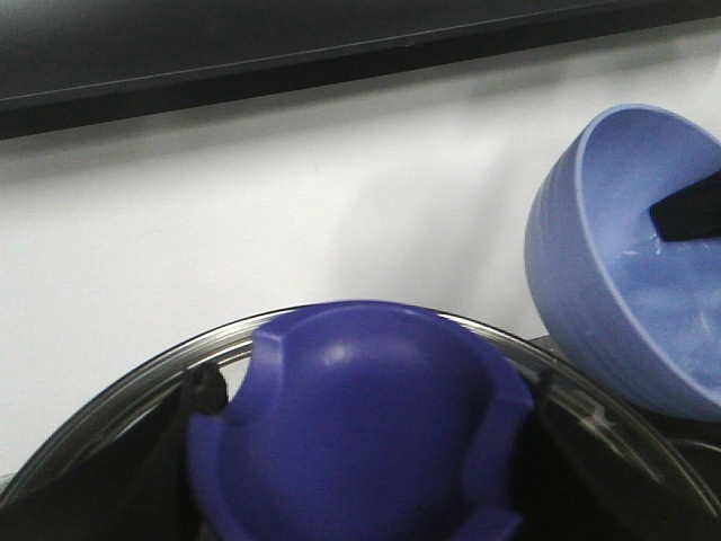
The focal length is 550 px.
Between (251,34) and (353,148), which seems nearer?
(251,34)

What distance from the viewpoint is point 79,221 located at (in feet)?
1.329

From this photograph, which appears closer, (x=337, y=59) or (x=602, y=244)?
(x=602, y=244)

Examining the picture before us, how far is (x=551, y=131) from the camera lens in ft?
1.528

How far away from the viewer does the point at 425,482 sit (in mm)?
100

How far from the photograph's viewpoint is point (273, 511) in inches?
3.50

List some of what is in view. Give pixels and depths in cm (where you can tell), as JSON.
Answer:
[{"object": "periwinkle bowl", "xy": [598, 282], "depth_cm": 20.7}, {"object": "glass lid", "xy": [136, 388]}]

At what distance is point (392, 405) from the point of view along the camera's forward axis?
0.109 meters

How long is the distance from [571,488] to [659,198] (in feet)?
0.852

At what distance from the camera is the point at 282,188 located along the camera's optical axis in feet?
1.413

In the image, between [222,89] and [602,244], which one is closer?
[602,244]

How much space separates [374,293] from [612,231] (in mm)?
237

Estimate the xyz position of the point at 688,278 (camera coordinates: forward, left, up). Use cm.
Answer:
(29.8, -17.4, -1.6)

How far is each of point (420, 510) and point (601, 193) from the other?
238 millimetres

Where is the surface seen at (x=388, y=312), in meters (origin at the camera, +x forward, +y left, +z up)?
(0.115, -0.006, -0.013)

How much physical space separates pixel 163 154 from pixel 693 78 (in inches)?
17.20

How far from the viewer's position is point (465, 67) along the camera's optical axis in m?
0.424

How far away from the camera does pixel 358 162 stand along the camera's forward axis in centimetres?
43.7
